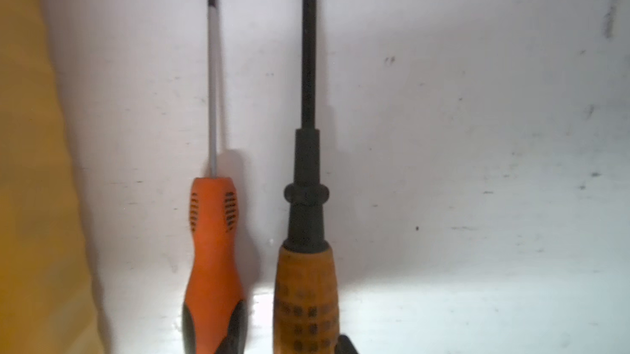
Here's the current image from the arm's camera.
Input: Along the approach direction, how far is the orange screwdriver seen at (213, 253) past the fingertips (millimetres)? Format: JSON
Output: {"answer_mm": 23}
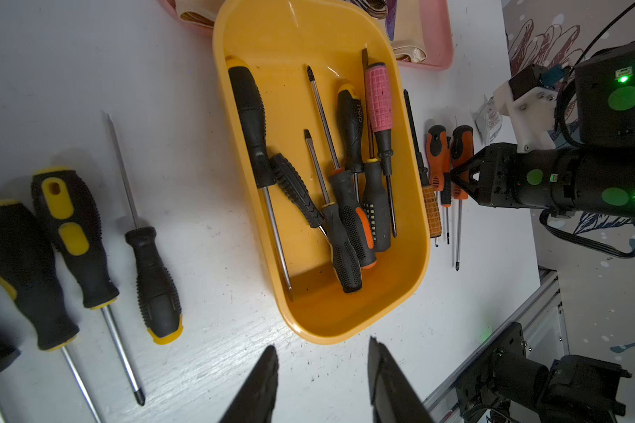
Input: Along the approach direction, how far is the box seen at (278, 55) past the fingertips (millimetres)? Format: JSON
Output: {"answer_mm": 204}
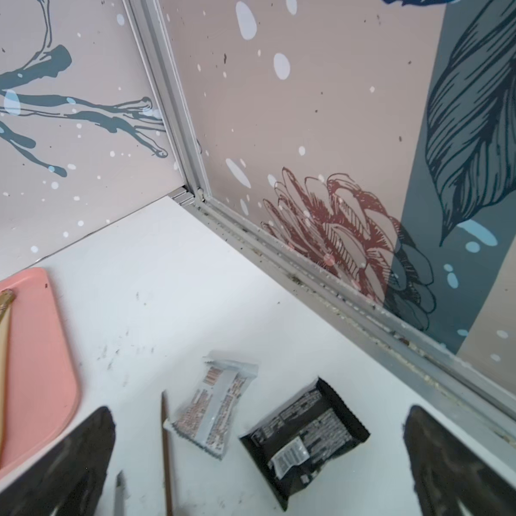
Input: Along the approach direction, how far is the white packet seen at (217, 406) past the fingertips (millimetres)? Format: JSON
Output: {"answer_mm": 102}
